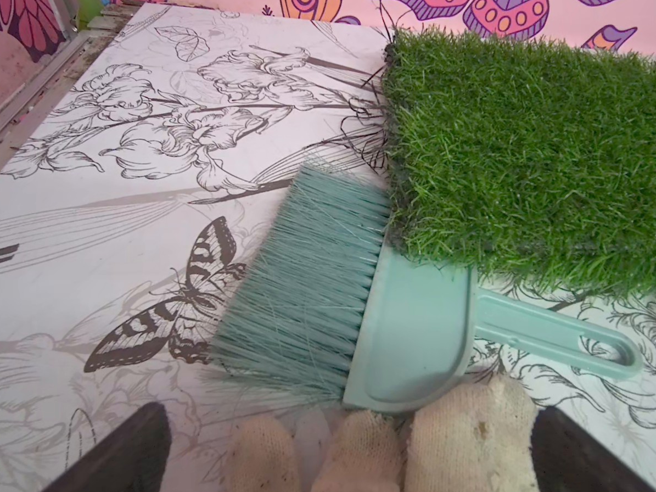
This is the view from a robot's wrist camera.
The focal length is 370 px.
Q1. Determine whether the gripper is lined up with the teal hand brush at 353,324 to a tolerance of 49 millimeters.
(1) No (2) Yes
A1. (2)

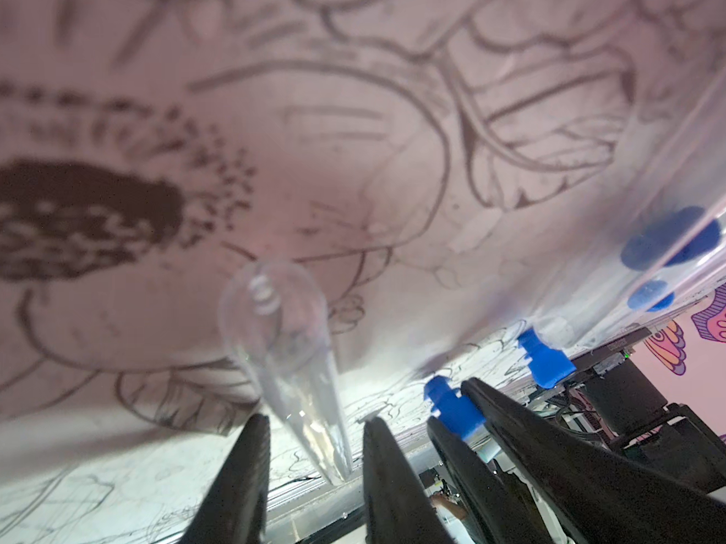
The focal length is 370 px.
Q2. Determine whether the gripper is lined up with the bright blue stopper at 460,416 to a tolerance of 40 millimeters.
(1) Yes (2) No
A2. (2)

